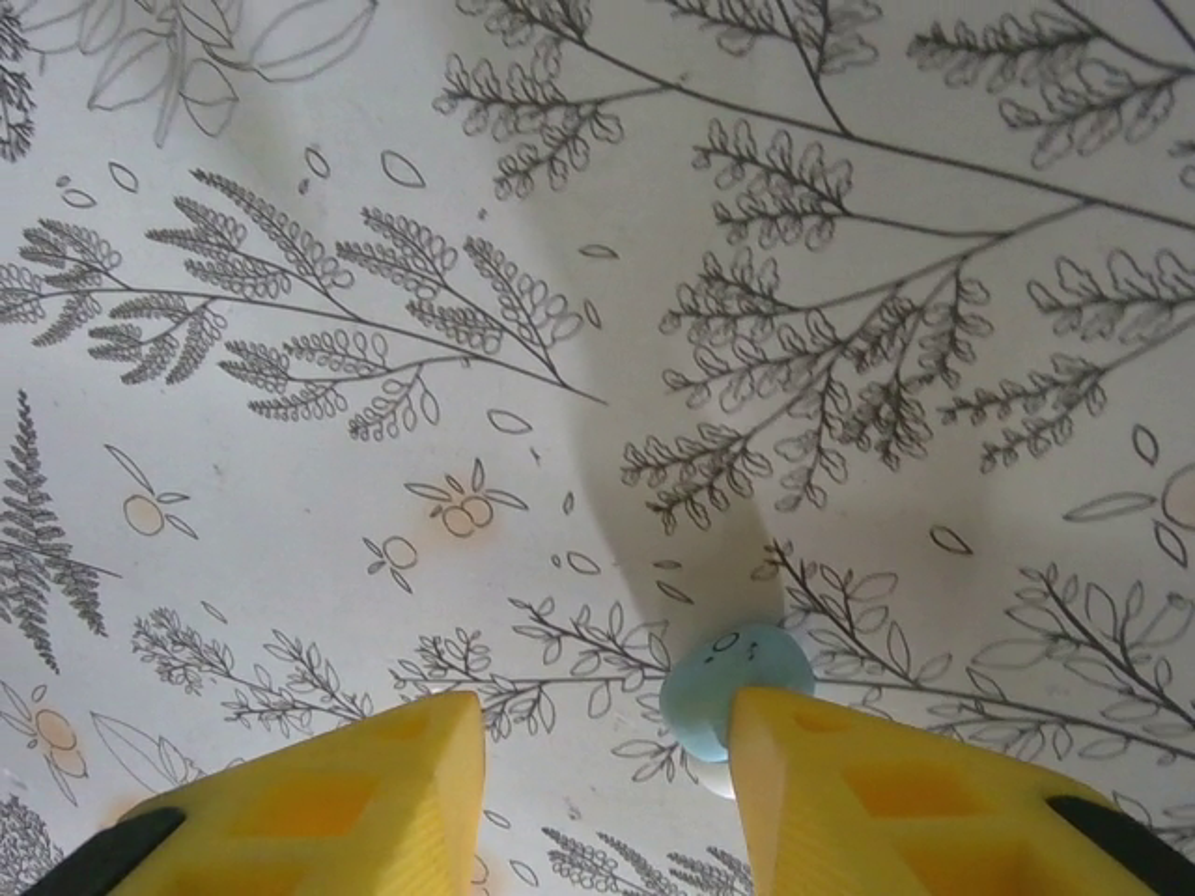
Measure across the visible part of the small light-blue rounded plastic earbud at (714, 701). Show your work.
Physical size ≈ 2.3 cm
Edges: (672, 734), (793, 640)
Size in the image = √((793 - 672)² + (734 - 640)²) = 153 px
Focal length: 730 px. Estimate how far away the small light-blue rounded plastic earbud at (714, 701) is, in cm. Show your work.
Distance = focal length × physical size / size in the image = 730 × 2.3 / 153 = 11.0 cm
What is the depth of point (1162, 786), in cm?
9.5
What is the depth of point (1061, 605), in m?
0.091
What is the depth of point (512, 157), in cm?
9.3
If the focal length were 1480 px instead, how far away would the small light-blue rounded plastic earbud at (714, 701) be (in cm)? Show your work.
Distance = focal length × physical size / size in the image = 1480 × 2.3 / 153 = 22.2 cm
